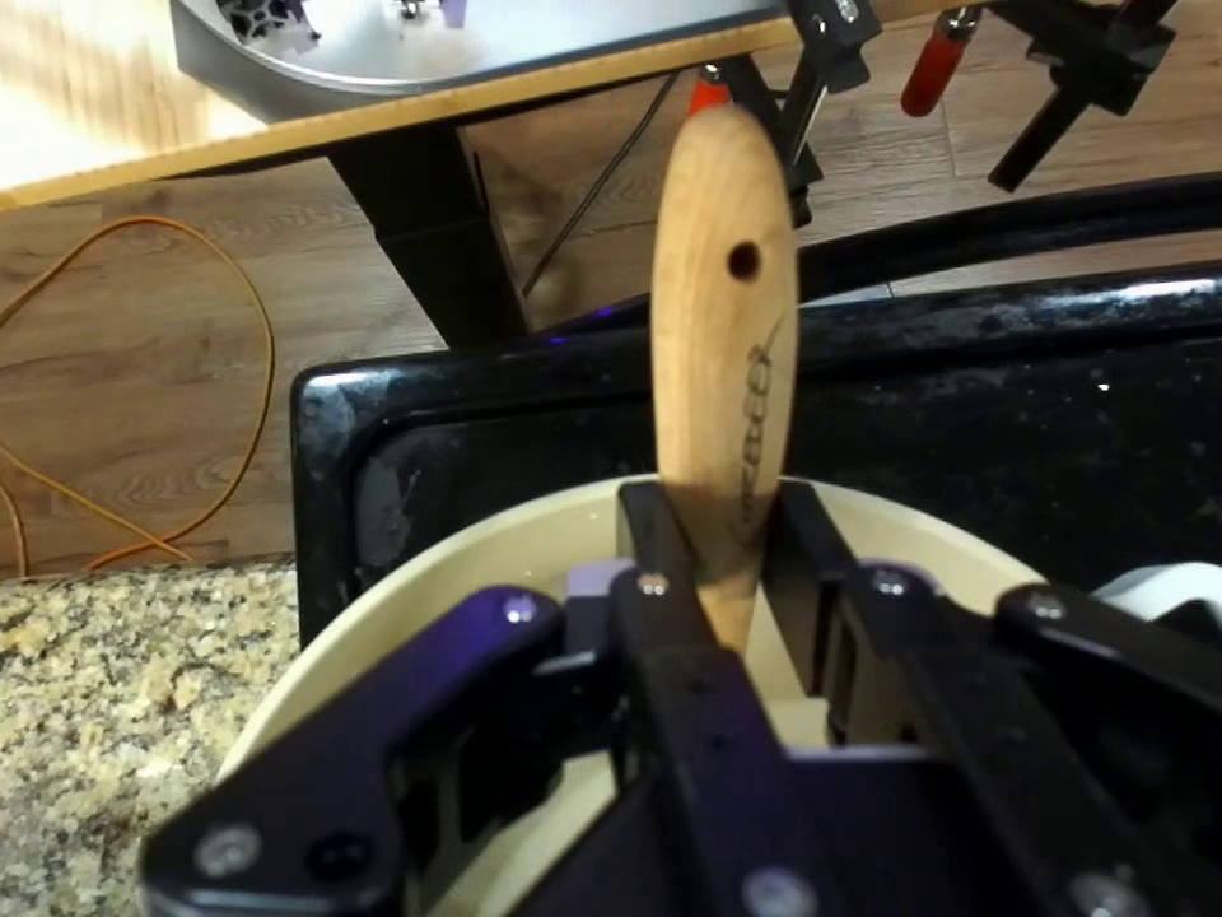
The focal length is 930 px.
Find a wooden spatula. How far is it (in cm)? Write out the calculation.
Position in the image: (722, 259)
Opposite edges: (653, 378), (793, 378)
Size in pixels = 793 − 653 = 140 px
Physical size ≈ 2.3 cm
Distance = focal length × physical size / size in pixels = 930 × 2.3 / 140 = 15.3 cm
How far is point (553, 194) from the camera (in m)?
1.337
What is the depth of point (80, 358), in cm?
134.7
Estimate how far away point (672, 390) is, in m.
0.159
